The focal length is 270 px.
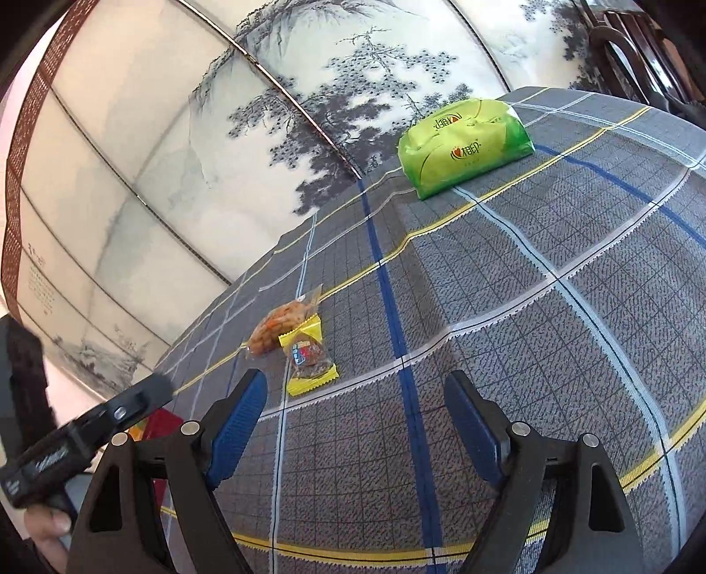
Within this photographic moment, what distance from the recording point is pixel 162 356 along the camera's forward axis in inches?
29.08

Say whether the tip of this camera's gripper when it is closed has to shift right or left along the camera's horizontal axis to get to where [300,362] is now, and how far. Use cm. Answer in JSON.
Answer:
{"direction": "left", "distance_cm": 3.9}

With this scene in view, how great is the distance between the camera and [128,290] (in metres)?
0.761

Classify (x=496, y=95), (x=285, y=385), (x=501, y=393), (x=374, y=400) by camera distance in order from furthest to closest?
(x=496, y=95) → (x=285, y=385) → (x=374, y=400) → (x=501, y=393)

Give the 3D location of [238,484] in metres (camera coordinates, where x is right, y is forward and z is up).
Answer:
(-0.094, 0.167, -0.149)

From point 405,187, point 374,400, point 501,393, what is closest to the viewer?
point 501,393

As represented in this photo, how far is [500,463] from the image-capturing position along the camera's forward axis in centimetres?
5.7

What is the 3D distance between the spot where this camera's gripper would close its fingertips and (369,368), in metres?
0.042

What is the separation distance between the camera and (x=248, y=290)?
46.3 centimetres

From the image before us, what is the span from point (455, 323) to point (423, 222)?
0.120 m

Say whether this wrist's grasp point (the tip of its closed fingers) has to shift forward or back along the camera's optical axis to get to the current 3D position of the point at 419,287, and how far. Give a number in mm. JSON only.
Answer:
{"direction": "forward", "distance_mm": 52}

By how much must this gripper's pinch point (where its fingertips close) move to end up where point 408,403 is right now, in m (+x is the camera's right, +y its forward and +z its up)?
(0.028, 0.006, -0.019)

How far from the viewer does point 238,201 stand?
619 mm

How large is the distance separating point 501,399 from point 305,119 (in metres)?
0.622

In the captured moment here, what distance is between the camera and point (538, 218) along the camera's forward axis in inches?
5.86

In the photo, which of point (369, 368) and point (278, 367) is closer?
point (369, 368)

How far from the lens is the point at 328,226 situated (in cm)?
40.5

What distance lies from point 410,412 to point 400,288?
0.318ft

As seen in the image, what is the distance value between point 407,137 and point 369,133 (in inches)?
13.98

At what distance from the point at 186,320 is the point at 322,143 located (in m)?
0.773

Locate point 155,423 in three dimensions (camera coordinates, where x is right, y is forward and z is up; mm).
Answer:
(-274, 269, -171)

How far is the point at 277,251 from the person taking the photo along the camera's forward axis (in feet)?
1.596

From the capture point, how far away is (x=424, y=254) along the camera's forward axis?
19.7 cm

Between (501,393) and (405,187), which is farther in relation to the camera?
(405,187)

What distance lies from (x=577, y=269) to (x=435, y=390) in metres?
0.104

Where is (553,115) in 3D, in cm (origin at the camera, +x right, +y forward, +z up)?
(25.3, 21.2, 23.2)

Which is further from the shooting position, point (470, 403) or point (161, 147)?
point (161, 147)
